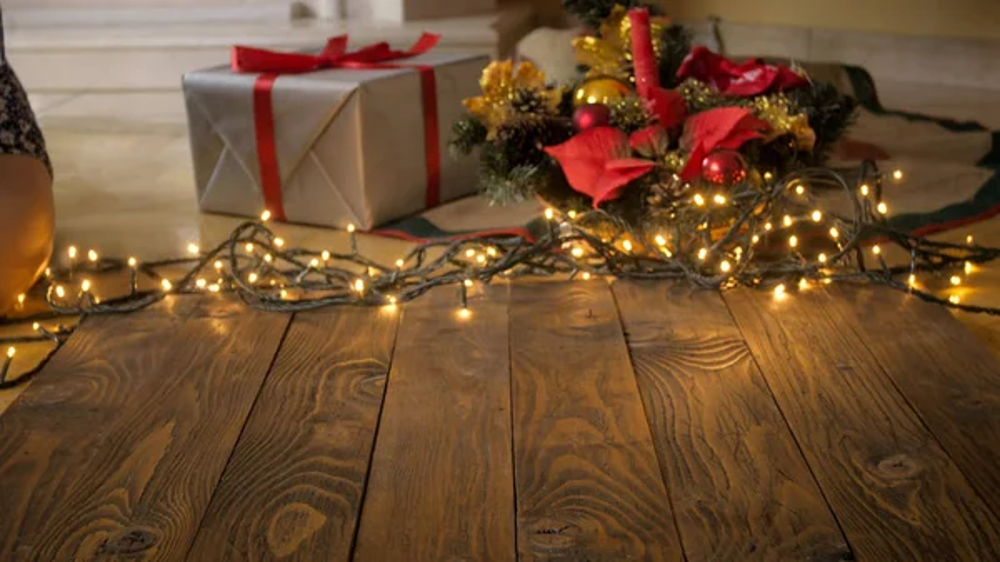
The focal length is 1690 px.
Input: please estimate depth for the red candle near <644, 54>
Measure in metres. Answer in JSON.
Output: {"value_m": 1.96}
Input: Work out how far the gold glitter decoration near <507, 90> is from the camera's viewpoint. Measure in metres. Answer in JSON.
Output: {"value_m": 1.98}
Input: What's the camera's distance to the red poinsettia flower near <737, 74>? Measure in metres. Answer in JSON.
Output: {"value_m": 2.10}
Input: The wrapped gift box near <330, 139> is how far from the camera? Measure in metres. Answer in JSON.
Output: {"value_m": 2.08}
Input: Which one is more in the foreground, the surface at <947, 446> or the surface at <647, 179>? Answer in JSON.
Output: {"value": "surface at <947, 446>"}
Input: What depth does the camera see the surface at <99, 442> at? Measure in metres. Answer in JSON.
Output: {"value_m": 1.54}
